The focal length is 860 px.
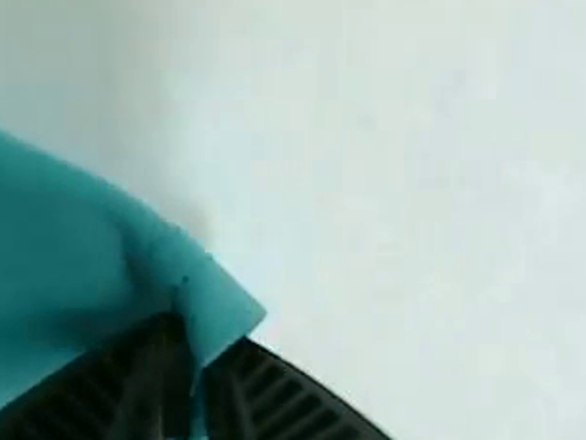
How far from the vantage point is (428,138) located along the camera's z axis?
0.179m

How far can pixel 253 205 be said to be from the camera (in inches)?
6.93

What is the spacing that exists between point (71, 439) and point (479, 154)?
109 millimetres

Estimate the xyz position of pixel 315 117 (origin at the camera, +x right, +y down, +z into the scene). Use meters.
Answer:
(0.004, -0.021, 0.175)

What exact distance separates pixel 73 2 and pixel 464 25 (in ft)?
0.253

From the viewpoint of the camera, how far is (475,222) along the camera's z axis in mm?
184

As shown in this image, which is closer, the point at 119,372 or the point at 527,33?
the point at 119,372

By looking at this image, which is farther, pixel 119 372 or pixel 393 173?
pixel 393 173

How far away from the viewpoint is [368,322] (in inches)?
7.25

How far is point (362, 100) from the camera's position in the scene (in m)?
0.175

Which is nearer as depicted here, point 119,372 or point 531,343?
point 119,372

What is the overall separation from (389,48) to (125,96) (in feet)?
0.175

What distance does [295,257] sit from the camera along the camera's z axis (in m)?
0.179

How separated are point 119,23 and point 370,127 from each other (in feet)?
0.177

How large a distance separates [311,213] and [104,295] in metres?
0.052

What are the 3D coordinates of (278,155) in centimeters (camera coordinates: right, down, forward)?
(-0.3, -1.3, 17.5)

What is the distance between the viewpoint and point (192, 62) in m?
0.169

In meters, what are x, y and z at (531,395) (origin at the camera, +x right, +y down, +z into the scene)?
(0.052, 0.038, 0.193)

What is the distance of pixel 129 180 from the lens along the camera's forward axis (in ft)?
0.563

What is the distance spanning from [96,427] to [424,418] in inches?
3.99

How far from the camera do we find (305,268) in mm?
180
